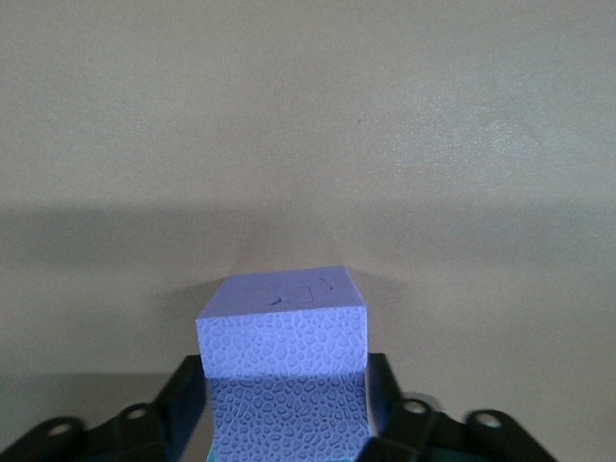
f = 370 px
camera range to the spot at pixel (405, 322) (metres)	0.20
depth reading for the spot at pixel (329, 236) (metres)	0.19
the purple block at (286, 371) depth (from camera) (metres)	0.13
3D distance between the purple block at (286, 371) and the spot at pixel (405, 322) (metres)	0.09
